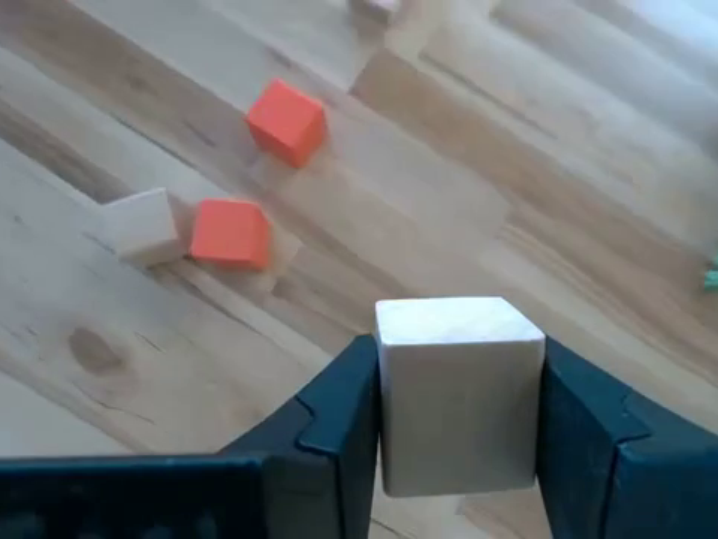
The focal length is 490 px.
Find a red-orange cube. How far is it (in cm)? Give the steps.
Location: (284, 117)
Endpoints: (254, 104), (322, 143)
Apparent size = √((322 - 254)² + (143 - 104)²) = 78 px
Physical size ≈ 4.1 cm
Distance = focal length × physical size / apparent size = 490 × 4.1 / 78 = 25.8 cm
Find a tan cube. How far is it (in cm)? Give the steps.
Location: (145, 217)
Endpoints: (140, 194), (156, 264)
Apparent size = √((156 - 140)² + (264 - 194)²) = 72 px
Physical size ≈ 3.7 cm
Distance = focal length × physical size / apparent size = 490 × 3.7 / 72 = 25.2 cm
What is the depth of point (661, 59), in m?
0.31
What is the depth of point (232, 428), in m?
0.25
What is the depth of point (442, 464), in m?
0.09
